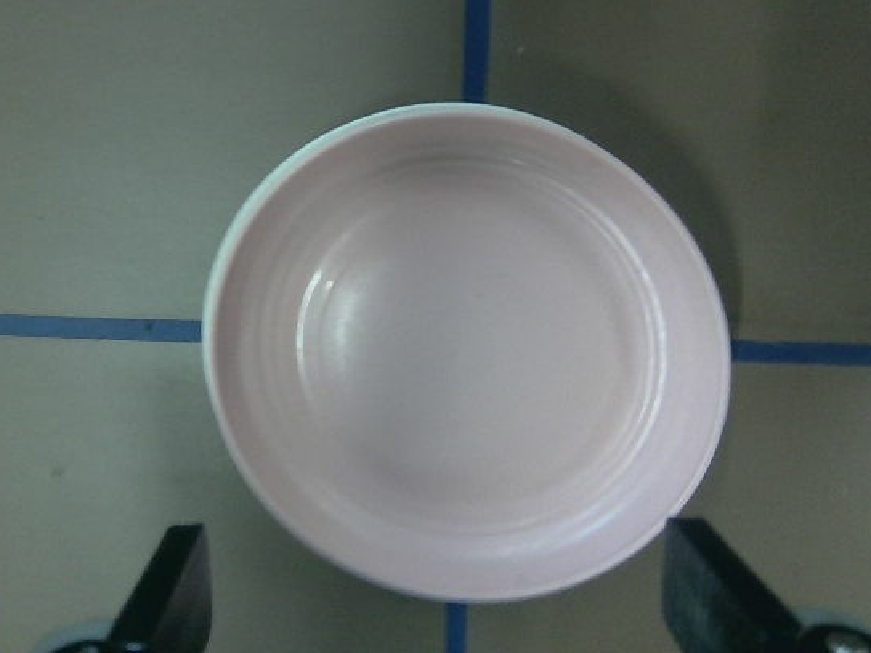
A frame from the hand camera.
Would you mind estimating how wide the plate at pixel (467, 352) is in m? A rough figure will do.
0.21 metres

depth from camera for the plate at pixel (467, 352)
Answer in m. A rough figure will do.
0.32 metres

